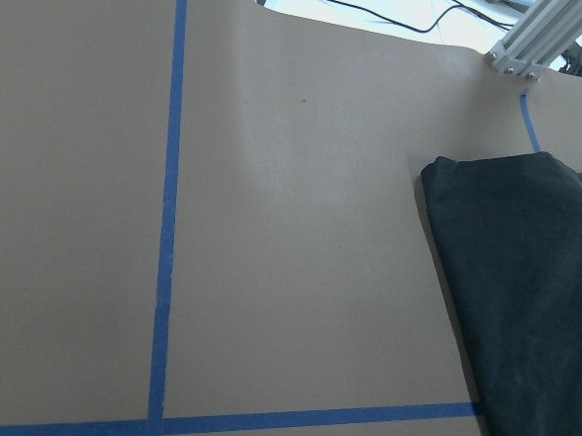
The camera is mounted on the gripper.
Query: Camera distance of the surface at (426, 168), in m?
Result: It's roughly 0.450 m from the lens.
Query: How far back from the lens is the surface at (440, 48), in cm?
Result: It's 54.7 cm away.
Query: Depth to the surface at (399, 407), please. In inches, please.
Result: Depth: 13.4 in.
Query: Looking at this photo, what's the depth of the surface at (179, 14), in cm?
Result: Around 45.1 cm.
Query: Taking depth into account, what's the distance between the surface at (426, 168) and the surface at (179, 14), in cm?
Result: Close to 28.3 cm.
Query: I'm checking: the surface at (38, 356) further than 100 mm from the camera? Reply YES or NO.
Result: YES
